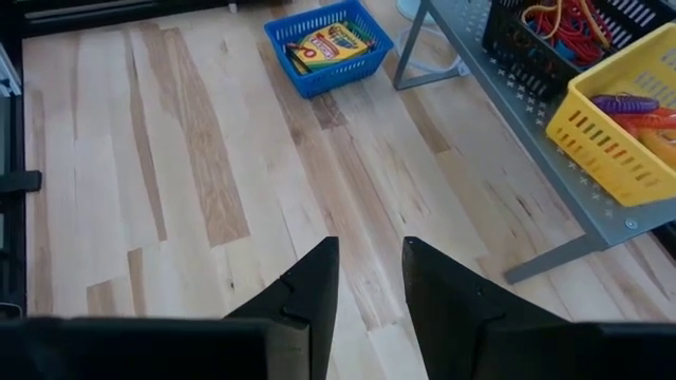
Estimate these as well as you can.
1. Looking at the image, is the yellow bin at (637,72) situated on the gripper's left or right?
Right, judging by the image.
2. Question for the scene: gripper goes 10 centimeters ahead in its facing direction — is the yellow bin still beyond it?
Yes
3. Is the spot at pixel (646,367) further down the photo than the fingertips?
Yes.
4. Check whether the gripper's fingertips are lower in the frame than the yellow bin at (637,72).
Yes.
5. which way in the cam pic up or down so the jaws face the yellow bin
Move the hand up.
